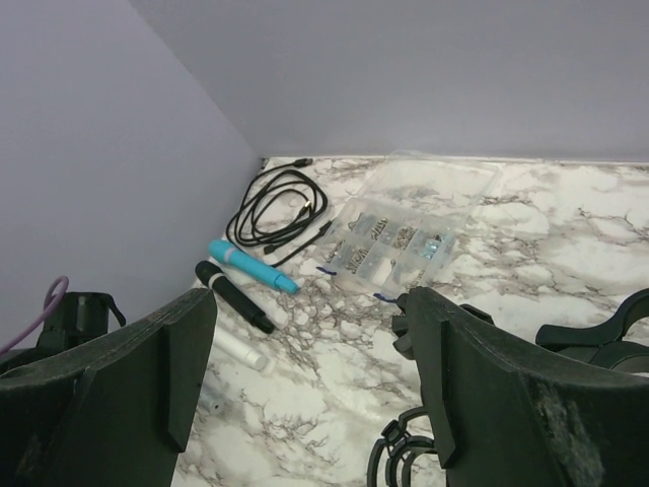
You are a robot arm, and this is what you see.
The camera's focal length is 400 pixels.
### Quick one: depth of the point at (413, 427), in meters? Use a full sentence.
The range from the camera to the point at (413, 427) is 0.490 m.

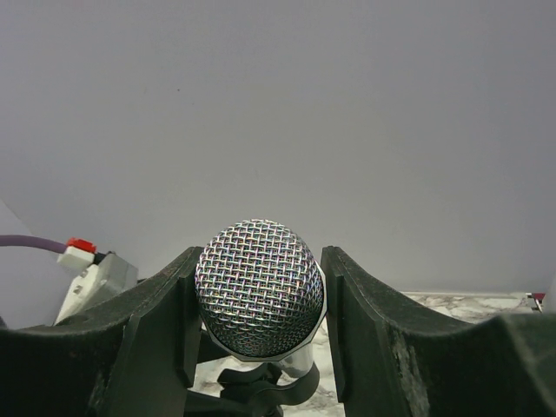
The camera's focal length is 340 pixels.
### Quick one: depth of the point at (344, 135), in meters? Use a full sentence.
The range from the camera to the point at (344, 135) is 0.553 m.

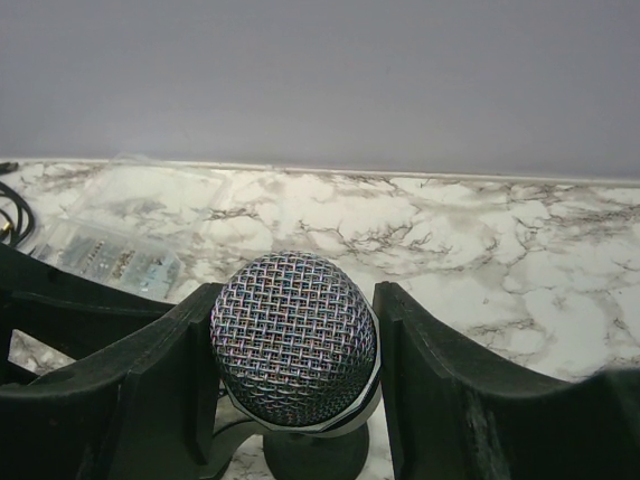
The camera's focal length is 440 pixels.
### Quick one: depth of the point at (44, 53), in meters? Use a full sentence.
The range from the camera to the point at (44, 53) is 0.525 m.

